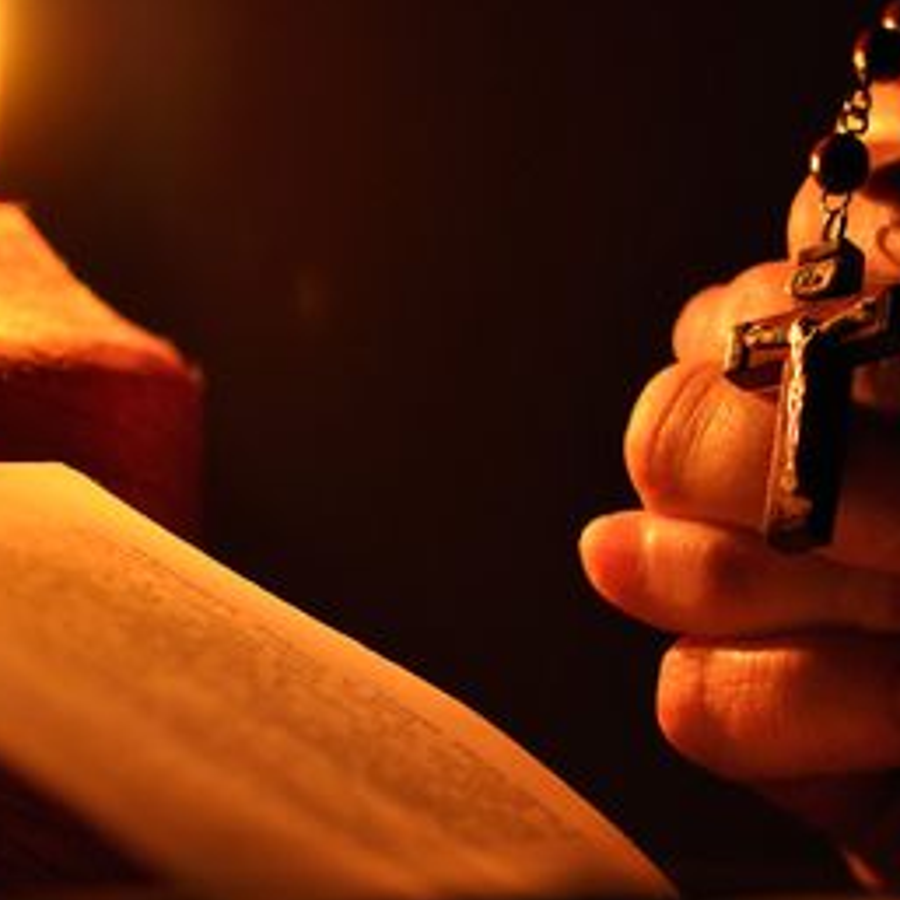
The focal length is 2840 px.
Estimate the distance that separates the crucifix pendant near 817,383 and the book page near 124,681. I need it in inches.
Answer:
About 4.9 in
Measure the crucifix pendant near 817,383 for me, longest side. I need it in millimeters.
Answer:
About 44 mm
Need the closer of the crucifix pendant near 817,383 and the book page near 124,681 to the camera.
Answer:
The book page
